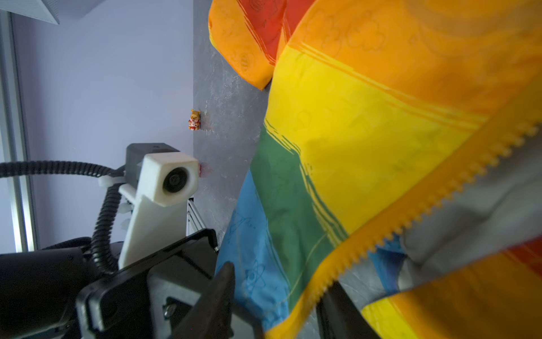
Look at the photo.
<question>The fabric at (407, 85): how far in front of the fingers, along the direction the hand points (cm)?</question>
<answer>Measured along the approach axis, the fingertips are short of the fabric at (407, 85) by 1.5 cm.</answer>
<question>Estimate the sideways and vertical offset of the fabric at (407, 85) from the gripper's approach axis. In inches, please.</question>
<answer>In the gripper's frame, pointing the fingers straight at the fabric at (407, 85) calls for a shift of 2.1 in to the right and 3.1 in up.</answer>
